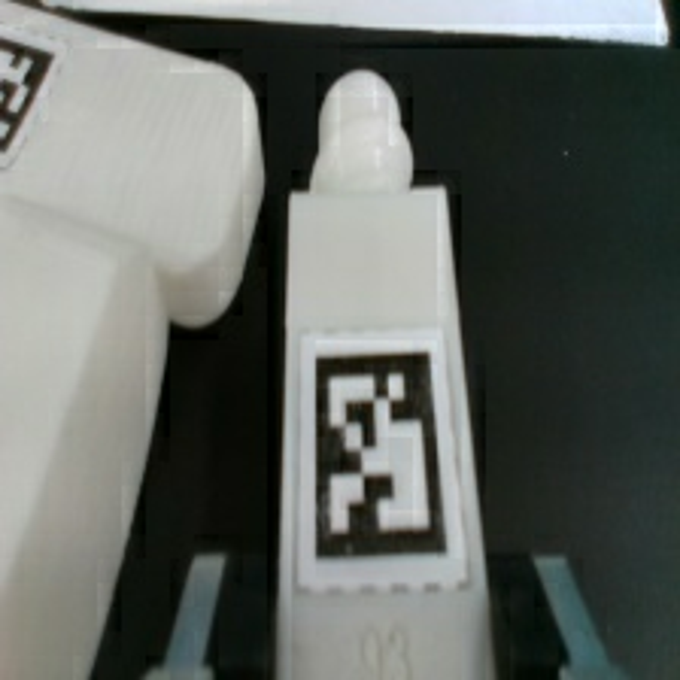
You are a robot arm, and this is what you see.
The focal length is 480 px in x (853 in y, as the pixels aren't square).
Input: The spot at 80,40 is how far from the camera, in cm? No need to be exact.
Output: The depth is 12 cm.
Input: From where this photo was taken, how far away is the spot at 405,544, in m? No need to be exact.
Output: 0.07 m or so.
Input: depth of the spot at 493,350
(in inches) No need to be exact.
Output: Approximately 5 in.
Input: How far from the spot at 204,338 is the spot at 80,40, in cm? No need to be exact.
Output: Approximately 5 cm.
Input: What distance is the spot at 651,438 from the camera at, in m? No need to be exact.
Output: It's 0.11 m away.
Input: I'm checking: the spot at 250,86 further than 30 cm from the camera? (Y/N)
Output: N.
